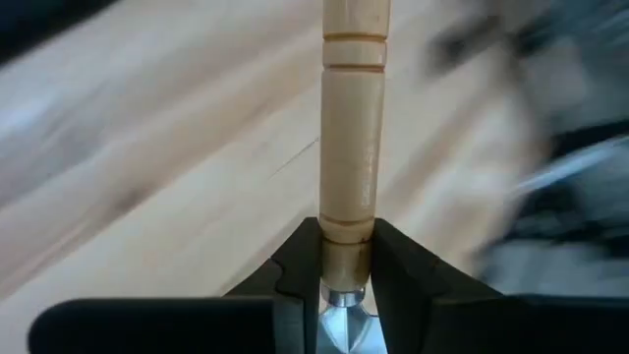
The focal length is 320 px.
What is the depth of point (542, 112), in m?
0.580
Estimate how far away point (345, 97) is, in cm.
7.9
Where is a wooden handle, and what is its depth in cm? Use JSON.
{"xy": [355, 18], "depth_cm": 7.4}
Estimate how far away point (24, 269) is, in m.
0.205
